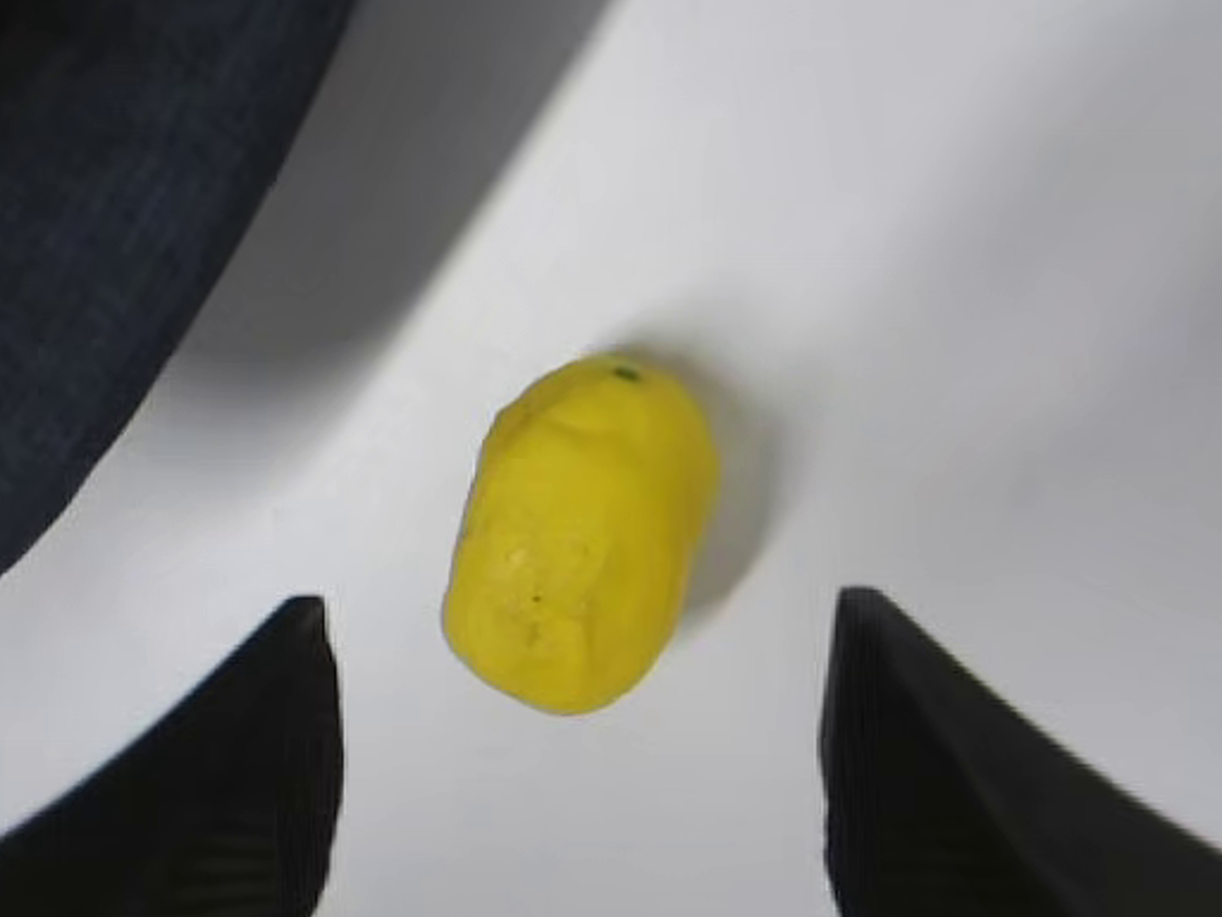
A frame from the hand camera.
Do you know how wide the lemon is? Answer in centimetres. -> Approx. 3.8 centimetres
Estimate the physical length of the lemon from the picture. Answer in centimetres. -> Approx. 5.9 centimetres
